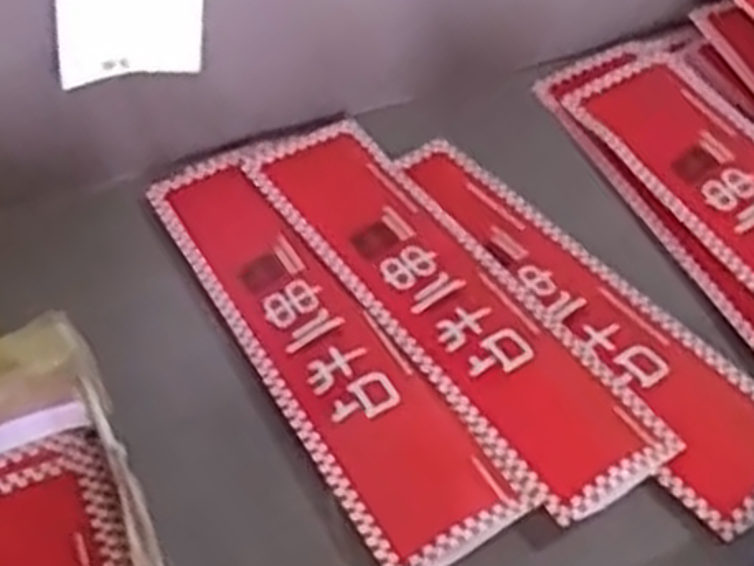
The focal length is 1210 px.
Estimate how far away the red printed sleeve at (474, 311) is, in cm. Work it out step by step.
Edges: (275, 141), (625, 494)
Actual size ~ 25.3 cm
Size in the image = sqrt((625 - 275)**2 + (494 - 141)**2) = 497 px
Distance from the camera = focal length * actual size / size in the image = 1210 * 25.3 / 497 = 61.6 cm
